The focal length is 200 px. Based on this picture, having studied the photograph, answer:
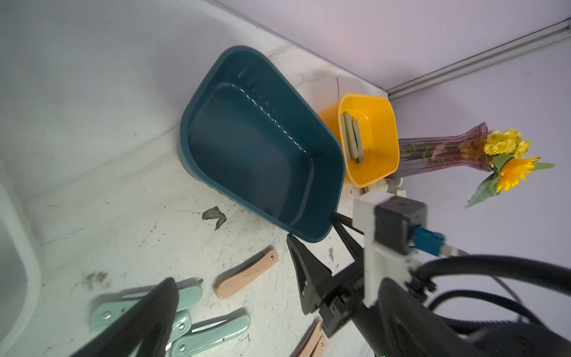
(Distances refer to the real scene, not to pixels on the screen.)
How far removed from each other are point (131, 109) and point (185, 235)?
140 mm

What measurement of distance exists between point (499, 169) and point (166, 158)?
560mm

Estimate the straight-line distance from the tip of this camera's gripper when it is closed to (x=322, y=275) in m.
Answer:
0.12

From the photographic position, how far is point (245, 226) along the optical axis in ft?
0.94

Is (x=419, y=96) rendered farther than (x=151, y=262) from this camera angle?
Yes

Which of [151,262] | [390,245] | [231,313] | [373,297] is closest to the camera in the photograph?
[390,245]

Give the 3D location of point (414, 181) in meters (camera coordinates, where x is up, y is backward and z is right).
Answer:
(-0.018, -0.647, 0.432)

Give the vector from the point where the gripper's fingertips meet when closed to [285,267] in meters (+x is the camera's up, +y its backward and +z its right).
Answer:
(-0.088, -0.231, 0.008)

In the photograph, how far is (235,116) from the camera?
11.13 inches

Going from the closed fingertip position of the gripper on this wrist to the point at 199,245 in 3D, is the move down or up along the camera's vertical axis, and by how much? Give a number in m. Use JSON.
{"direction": "down", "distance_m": 0.029}

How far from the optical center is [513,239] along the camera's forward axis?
49.8 centimetres

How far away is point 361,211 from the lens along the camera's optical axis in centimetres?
17.3

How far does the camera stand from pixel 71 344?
17.1cm

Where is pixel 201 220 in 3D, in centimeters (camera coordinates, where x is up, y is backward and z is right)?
(-5.2, -24.7, -9.8)

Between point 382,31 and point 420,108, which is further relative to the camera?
point 420,108

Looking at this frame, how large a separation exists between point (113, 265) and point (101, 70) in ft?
0.59

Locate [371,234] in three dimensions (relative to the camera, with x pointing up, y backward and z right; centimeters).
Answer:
(-4.6, -16.6, 7.5)

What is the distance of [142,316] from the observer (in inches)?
2.81

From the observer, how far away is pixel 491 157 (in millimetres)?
383

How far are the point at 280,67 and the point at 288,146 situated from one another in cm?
13.1

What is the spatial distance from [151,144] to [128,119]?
3.0 centimetres

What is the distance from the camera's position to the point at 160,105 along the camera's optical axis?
0.746 ft

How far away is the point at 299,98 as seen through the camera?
0.897 ft

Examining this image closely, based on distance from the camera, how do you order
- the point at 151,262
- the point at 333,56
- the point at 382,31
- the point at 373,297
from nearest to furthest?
the point at 373,297 → the point at 151,262 → the point at 382,31 → the point at 333,56

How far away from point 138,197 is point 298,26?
1.158 feet

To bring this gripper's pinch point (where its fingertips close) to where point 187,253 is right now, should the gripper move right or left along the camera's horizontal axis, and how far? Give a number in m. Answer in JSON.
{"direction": "left", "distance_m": 0.110}

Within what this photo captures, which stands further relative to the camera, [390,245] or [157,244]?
[157,244]
